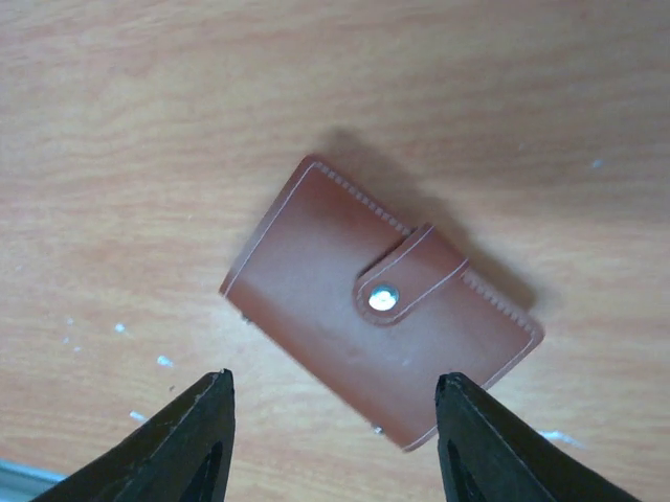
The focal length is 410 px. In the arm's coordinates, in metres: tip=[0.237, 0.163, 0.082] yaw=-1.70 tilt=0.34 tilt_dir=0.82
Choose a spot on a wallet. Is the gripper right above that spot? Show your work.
Wallet: at (369, 297)
Going straight down, the gripper lands at: (379, 302)
Gap right in the image ≈ -0.004 m
Gap up in the image ≈ 0.001 m
Image right, in the arm's axes = (cos(yaw), sin(yaw)) = (cos(-1.70), sin(-1.70)) = (-0.129, -0.992)
Image up, in the arm's axes = (-sin(yaw), cos(yaw)) = (0.992, -0.129)
Move = gap right × image right + gap up × image up = -0.004 × (-0.129, -0.992) + 0.001 × (0.992, -0.129) = (0.002, 0.004) m
Target = tip + move = (0.237, 0.163) + (0.002, 0.004) = (0.239, 0.167) m
Distance to move = √(0.002² + 0.004²) = 0.004 m
Lined up (within 0.02 m)? 0.004 < 0.02, so yes
